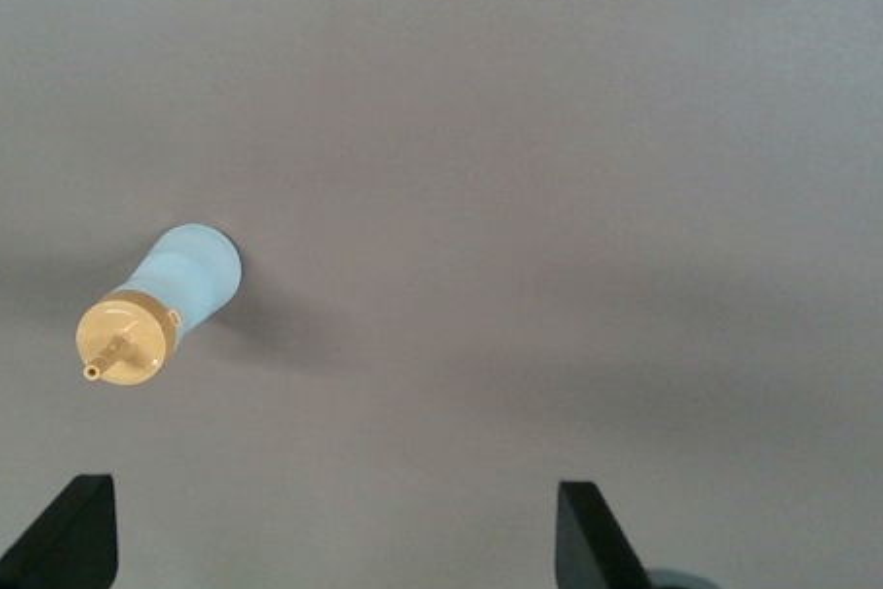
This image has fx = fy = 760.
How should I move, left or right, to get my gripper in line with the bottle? Left
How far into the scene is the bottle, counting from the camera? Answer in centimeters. 49.7 cm
